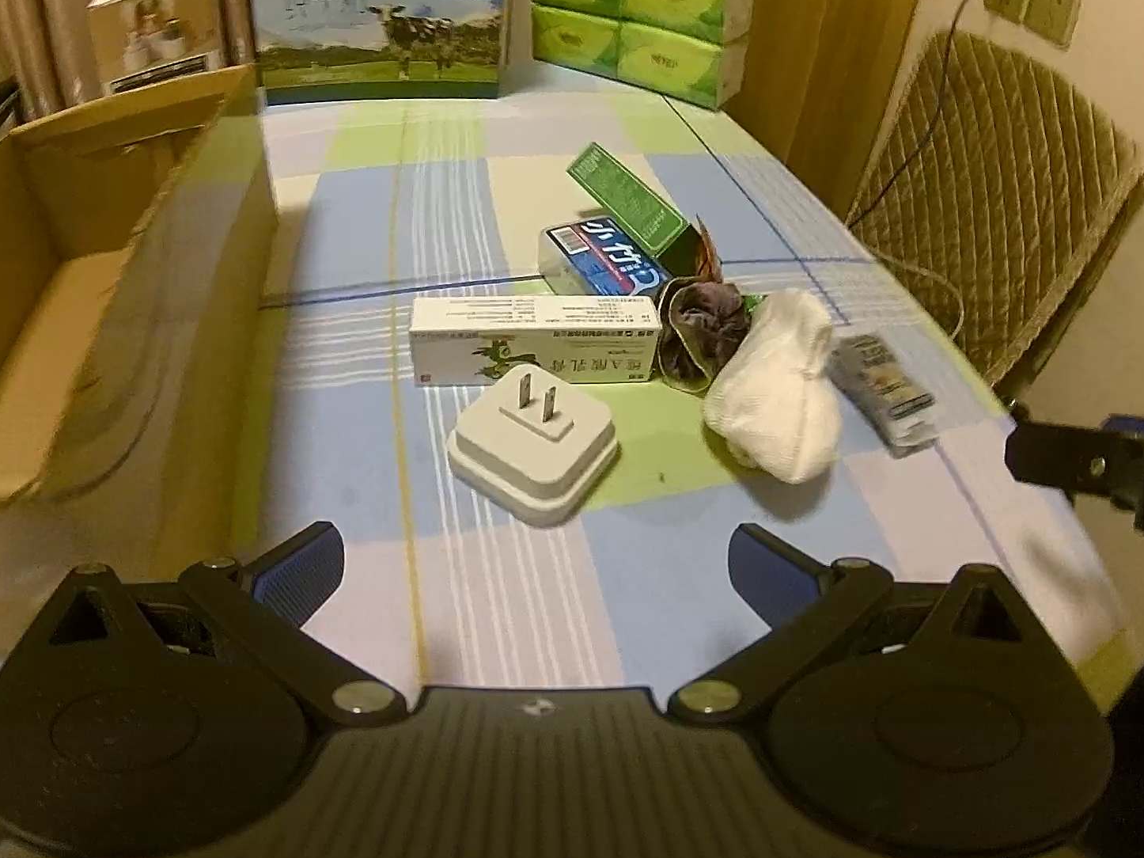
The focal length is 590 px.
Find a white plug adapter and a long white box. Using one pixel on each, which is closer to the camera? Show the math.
White plug adapter: at (533, 442), depth ≈ 25.0 cm
Long white box: at (538, 349), depth ≈ 29.7 cm
Compare the depths: 25.0 < 29.7
Closer to the camera: white plug adapter
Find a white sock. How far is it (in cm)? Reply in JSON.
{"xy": [778, 391], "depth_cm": 24.1}
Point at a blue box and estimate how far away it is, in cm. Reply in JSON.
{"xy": [607, 261], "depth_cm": 34.2}
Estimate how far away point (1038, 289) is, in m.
0.557
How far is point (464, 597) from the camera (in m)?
0.228
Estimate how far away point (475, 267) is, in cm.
38.1
